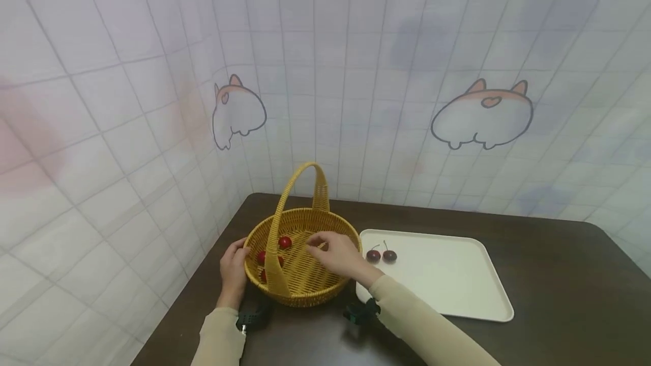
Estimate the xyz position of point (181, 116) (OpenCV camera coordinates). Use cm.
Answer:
(-24.4, -12.6, 42.5)

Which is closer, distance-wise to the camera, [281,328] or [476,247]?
[281,328]

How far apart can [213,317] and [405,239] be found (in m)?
0.460

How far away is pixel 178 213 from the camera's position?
1.543 feet

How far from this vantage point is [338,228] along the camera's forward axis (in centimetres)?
62.8

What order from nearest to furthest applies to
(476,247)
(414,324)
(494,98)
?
(414,324)
(494,98)
(476,247)

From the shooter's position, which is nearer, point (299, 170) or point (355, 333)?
point (299, 170)

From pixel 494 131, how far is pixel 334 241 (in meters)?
0.462

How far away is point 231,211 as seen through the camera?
0.723m

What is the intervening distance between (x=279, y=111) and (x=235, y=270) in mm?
430

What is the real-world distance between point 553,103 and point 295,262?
677mm

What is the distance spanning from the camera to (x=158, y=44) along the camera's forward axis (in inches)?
13.70

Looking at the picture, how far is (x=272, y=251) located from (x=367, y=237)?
345 millimetres

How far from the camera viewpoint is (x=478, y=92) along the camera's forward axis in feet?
1.752

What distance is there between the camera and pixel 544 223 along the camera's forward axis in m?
0.709

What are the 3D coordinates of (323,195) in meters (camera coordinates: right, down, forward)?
(-0.008, 0.034, 0.609)

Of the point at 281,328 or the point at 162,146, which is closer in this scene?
the point at 162,146

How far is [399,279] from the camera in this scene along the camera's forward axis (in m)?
0.562

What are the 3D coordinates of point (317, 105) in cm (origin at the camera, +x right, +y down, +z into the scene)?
(-2.1, -21.5, 62.5)

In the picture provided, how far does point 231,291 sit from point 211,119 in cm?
38.2

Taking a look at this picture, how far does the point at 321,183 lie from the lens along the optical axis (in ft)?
1.926

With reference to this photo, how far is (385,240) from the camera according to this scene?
650 mm

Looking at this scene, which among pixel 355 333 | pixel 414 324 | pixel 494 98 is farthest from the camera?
pixel 494 98
